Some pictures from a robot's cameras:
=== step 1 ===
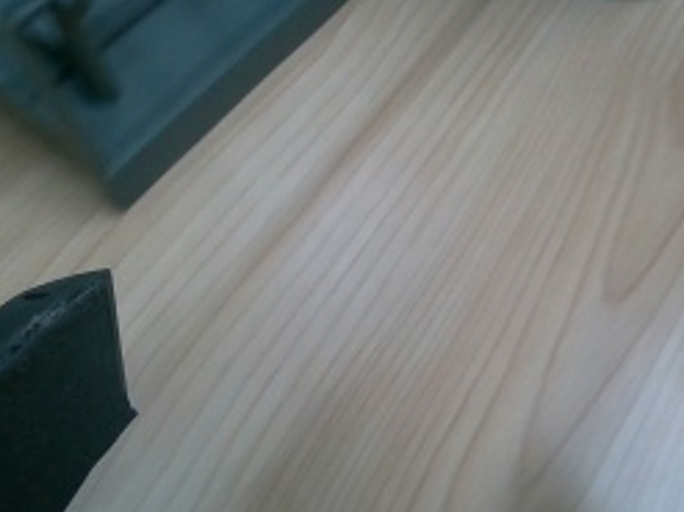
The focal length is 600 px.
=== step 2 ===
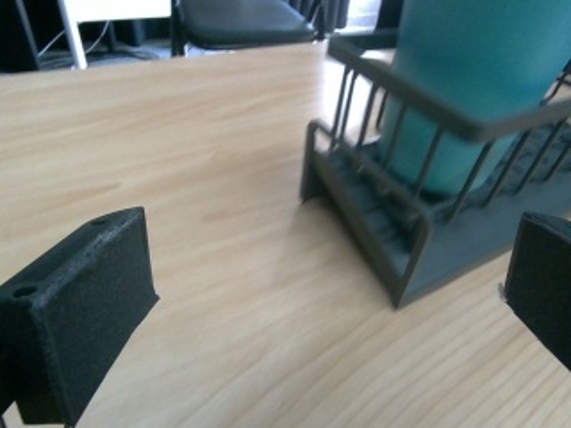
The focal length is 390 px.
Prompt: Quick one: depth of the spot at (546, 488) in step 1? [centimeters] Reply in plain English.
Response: About 11.9 cm.

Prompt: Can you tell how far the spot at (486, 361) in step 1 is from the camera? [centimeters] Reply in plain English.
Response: The camera is 13.4 cm from the spot at (486, 361) in step 1.

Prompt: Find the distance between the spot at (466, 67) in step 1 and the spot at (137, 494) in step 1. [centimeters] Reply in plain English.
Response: ~14.9 cm

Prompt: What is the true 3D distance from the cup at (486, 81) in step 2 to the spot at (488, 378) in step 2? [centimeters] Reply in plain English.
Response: 12.8 cm

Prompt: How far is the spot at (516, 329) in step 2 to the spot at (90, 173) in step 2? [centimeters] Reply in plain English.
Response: I get 26.4 cm.

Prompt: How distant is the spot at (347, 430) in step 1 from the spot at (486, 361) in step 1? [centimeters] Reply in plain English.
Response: Somewhere around 3.5 cm.

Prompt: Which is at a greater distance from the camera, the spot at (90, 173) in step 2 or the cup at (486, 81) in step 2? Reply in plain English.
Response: Looks like the spot at (90, 173) in step 2.

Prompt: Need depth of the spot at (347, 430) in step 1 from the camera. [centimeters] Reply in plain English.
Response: 12.8 cm.

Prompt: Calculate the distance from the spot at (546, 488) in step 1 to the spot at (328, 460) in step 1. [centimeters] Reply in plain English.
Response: They're about 4.5 cm apart.

